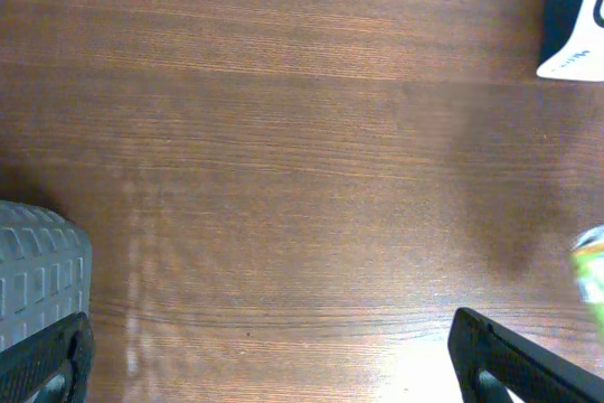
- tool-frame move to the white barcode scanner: Right 281 mm, up 74 mm, forward 291 mm
